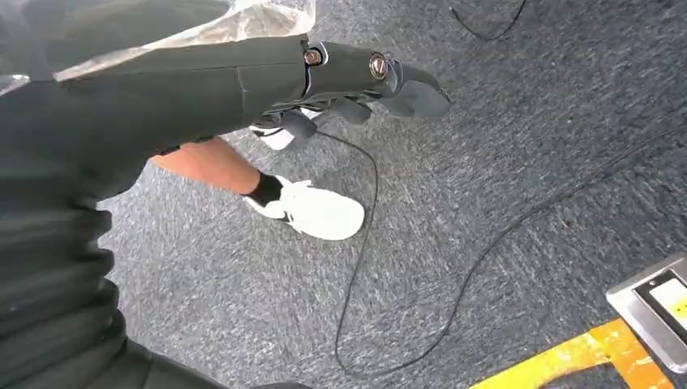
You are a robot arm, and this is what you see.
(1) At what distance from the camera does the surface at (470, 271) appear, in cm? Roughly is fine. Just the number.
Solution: 61
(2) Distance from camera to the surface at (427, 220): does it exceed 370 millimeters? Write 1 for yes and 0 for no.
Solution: 1
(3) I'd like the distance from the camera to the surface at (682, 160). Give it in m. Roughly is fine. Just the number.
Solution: 0.52
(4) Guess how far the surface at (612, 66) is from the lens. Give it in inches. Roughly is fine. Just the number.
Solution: 24
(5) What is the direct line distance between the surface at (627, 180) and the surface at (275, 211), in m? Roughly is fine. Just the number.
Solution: 0.64
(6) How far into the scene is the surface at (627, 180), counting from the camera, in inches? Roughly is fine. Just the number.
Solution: 21
